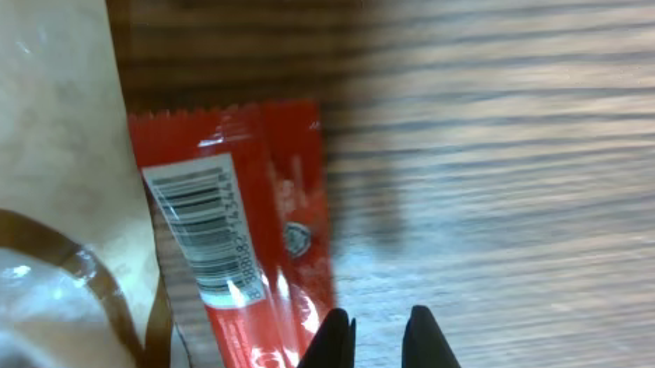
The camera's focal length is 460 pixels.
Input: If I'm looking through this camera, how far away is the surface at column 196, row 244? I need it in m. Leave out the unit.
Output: 0.092
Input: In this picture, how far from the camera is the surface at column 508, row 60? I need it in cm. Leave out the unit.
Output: 8.9
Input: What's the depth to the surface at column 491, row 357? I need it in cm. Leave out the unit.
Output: 12.8
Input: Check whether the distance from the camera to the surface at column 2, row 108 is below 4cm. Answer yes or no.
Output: no
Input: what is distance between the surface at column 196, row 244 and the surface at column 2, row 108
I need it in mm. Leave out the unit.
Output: 42
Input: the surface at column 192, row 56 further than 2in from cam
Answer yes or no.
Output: yes
